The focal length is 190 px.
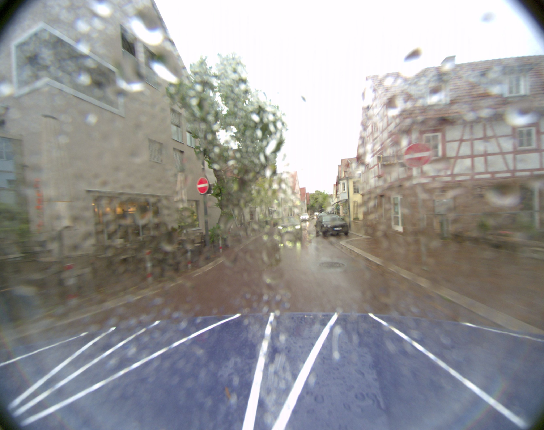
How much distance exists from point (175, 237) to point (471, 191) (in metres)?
12.7

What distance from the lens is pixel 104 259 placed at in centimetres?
627

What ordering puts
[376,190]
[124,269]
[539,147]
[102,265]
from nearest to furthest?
[102,265], [124,269], [539,147], [376,190]

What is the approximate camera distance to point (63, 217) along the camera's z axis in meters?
5.13

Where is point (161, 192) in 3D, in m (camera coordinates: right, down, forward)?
(-7.33, -1.65, 12.52)

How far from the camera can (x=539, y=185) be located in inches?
341

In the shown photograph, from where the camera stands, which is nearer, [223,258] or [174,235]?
[174,235]

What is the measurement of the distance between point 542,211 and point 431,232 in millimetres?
4805

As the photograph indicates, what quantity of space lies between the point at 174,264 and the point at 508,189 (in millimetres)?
14209

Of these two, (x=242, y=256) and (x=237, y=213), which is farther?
(x=237, y=213)

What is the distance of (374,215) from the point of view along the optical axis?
48.2 ft

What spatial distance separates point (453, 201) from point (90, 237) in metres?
17.1

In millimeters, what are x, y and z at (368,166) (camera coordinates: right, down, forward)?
(7811, -4142, 15573)

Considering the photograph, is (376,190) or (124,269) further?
(376,190)

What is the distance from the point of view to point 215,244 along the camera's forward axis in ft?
27.3

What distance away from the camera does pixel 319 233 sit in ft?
53.9

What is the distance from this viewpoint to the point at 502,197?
8862 mm

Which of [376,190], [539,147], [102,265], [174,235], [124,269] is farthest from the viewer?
[376,190]

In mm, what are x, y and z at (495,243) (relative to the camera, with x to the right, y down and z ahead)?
(7120, 841, 6106)

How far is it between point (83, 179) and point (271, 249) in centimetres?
919

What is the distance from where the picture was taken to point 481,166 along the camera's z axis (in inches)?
352

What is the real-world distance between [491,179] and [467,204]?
1521 millimetres

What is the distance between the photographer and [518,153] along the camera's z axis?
8.70 metres
